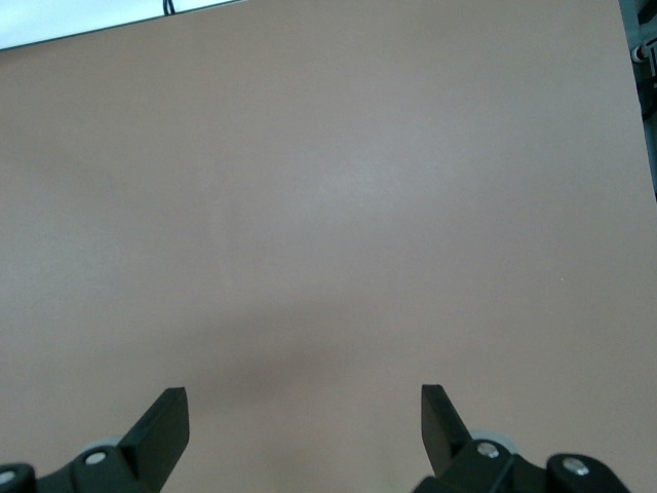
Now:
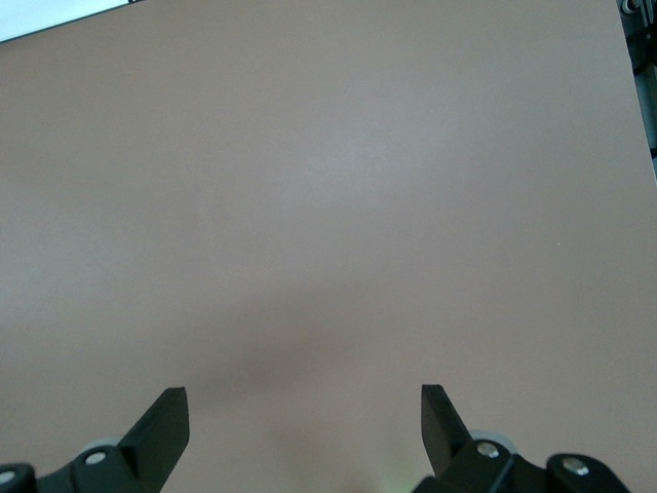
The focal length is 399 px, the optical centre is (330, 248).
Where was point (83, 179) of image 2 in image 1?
[102, 178]
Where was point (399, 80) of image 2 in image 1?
[418, 108]
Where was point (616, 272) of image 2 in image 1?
[615, 309]
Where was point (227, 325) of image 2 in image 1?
[231, 333]
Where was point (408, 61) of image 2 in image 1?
[427, 90]
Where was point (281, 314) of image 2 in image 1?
[285, 326]
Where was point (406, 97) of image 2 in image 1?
[423, 124]
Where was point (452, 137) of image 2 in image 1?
[464, 166]
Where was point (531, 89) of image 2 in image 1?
[543, 127]
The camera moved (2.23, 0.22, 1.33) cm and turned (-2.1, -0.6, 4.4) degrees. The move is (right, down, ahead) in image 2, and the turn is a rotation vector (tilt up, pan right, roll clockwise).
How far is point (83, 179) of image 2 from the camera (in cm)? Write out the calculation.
In image 1: (102, 178)
Lens distortion: small
With the camera's turn undone = (102, 178) rotated by (2.1, 0.6, -4.4) degrees = (101, 181)
Shift in x = 101 - 83 = 18 px
Pixels from centre = 101 - 330 = -229 px
Depth = (focal length * move right - pixels from centre * move ahead) / shift = (399 * 2.23 - (-229) * 1.33) / 18 = (889.77 - (-304.57)) / 18 = 1194.34 / 18 = 66.4 cm
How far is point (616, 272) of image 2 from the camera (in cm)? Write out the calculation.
In image 1: (615, 309)
Lens distortion: small
With the camera's turn undone = (615, 309) rotated by (2.1, 0.6, -4.4) degrees = (624, 272)
Shift in x = 624 - 616 = 8 px, too small to triangulate
Estimated depth ~ 67.8 cm
